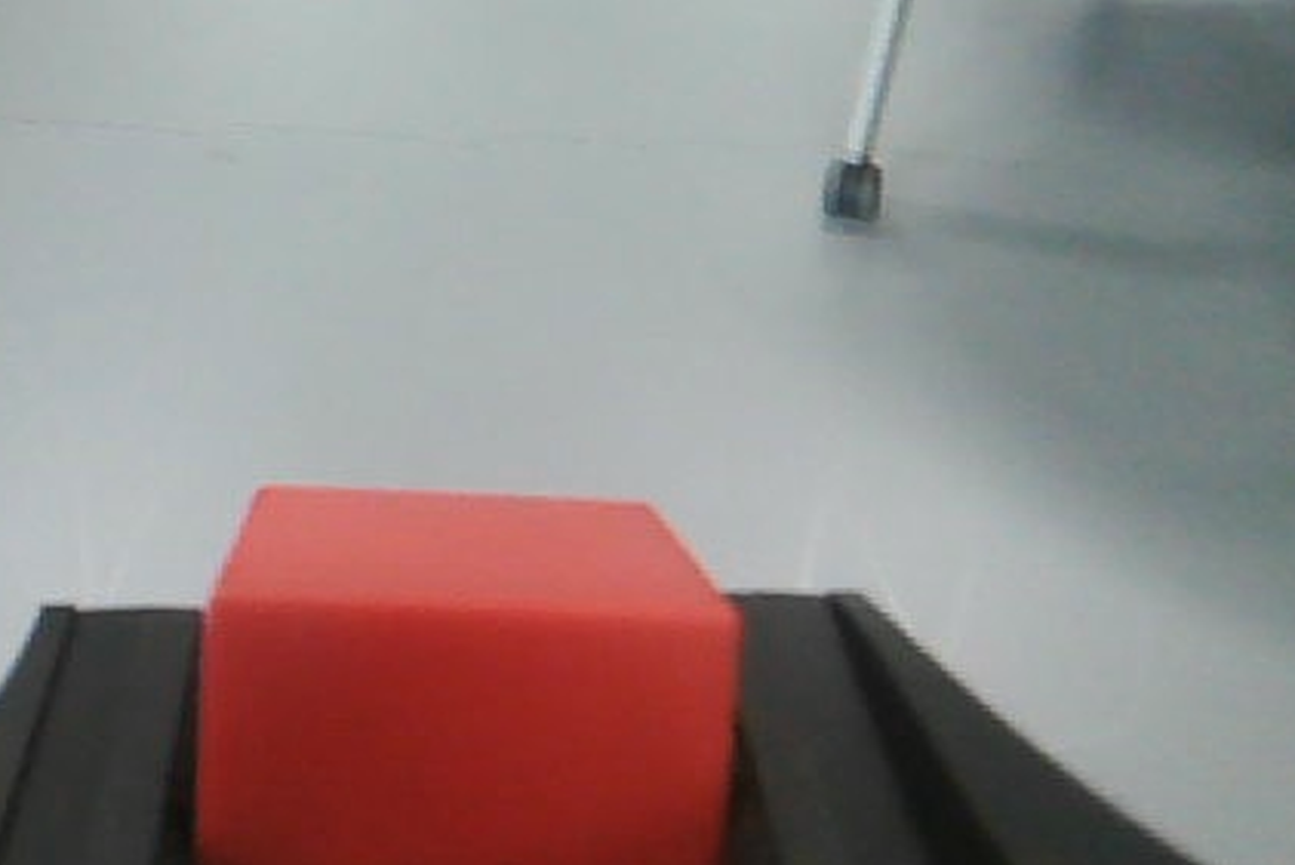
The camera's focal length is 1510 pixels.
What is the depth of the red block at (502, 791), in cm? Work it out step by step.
Physical span ≈ 3.3 cm
Endpoints: (202, 783), (724, 797)
Apparent span = sqrt((724 - 202)^2 + (797 - 783)^2) = 522 px
Depth = focal length * physical span / apparent span = 1510 * 3.3 / 522 = 9.5 cm
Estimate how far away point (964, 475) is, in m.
1.185
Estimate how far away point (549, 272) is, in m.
1.403
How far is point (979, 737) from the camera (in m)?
0.093
